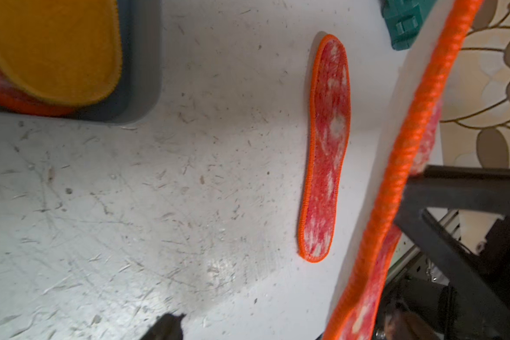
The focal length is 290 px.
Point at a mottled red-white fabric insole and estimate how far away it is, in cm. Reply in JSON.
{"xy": [330, 109], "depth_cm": 33.7}
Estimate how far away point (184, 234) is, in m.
0.221
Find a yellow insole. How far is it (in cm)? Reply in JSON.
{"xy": [47, 8], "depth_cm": 15.5}
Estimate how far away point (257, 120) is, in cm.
27.3
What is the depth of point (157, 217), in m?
0.208
